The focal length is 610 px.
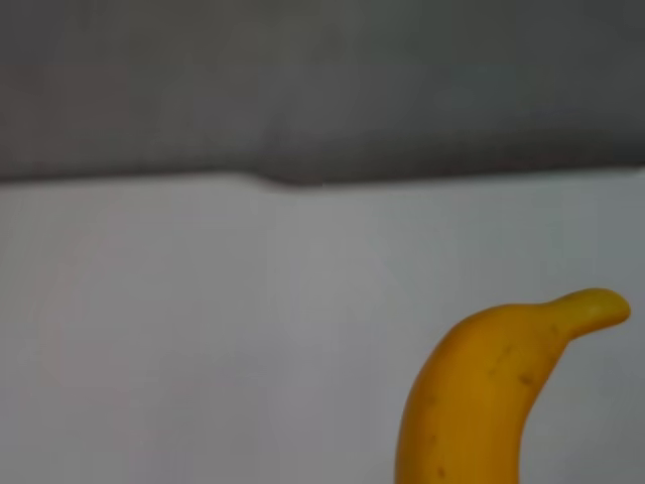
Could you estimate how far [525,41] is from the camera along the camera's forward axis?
48.9 centimetres

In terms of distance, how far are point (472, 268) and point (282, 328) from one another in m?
0.146

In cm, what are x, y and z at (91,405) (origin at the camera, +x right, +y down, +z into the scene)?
(-12.5, 9.0, 34.6)

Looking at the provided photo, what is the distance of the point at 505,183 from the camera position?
515 mm

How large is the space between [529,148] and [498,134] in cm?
3.8

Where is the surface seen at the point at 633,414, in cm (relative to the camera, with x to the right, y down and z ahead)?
(18.2, 9.8, 35.5)

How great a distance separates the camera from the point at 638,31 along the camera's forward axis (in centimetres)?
49.8

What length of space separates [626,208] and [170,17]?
0.379m

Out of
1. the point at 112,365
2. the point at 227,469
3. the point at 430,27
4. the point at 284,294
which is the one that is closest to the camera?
the point at 227,469

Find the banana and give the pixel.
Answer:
(484,394)

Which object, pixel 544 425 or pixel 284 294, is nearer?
pixel 544 425

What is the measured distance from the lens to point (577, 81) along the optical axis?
1.713ft

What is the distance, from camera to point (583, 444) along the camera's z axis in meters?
0.341

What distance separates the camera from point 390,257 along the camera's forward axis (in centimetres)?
44.3

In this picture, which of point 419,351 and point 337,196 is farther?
point 337,196

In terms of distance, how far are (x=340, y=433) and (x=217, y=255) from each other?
161 mm

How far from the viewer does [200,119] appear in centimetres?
48.9

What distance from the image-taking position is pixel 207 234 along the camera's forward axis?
453 millimetres
